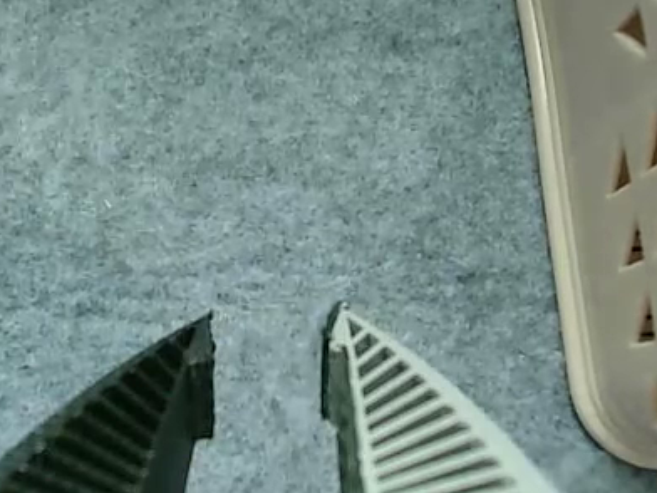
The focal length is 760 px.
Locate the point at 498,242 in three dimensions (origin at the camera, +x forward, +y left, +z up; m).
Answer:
(0.190, -0.041, 0.001)

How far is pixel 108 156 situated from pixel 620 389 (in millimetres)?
130

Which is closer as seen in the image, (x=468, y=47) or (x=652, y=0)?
(x=652, y=0)

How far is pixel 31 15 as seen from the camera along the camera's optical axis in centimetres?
19.6

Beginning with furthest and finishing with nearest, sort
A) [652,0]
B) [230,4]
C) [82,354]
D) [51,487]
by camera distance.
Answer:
[230,4] → [82,354] → [652,0] → [51,487]

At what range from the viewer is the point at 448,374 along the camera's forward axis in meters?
0.18

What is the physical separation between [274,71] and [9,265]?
0.274 feet

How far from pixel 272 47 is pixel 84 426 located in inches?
4.94

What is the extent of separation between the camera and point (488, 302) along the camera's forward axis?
187 mm

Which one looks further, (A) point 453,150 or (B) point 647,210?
(A) point 453,150

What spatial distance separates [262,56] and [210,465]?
0.340 feet

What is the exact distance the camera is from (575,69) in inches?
7.01

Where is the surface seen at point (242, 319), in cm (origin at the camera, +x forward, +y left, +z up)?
(18.2, 2.1, -1.8)

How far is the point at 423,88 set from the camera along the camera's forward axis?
0.20m

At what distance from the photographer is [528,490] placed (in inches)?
3.43

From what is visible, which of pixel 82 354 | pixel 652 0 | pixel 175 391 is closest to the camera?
pixel 175 391

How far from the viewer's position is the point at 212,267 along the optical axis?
18.4 centimetres

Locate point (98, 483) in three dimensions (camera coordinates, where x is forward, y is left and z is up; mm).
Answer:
(90, 28, -29)

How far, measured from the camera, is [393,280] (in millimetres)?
186

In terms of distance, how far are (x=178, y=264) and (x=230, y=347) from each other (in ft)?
0.08

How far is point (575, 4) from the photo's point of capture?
0.575ft

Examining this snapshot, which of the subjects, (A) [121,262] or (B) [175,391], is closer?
(B) [175,391]

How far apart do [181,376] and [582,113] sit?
0.365 feet
